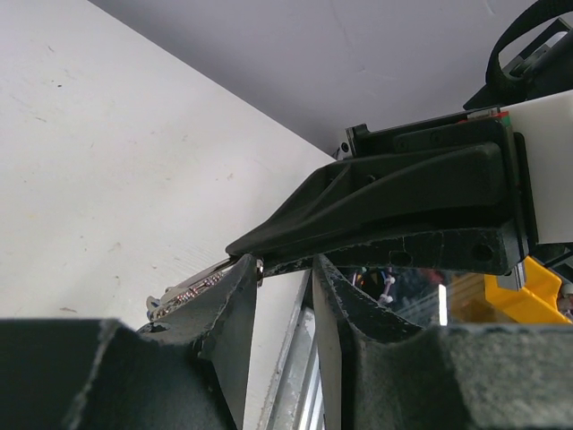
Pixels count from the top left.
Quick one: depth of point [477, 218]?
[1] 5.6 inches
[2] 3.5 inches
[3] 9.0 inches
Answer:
[1] 5.6 inches
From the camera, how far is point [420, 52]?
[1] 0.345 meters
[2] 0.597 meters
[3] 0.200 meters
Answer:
[2] 0.597 meters
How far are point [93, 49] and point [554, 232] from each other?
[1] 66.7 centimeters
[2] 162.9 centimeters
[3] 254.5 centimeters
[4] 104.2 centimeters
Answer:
[1] 66.7 centimeters
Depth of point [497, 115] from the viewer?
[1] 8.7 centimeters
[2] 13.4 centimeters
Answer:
[2] 13.4 centimeters
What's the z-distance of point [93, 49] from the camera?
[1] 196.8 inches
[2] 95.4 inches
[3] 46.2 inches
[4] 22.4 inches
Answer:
[4] 22.4 inches
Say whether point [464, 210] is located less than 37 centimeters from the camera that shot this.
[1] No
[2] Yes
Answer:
[2] Yes
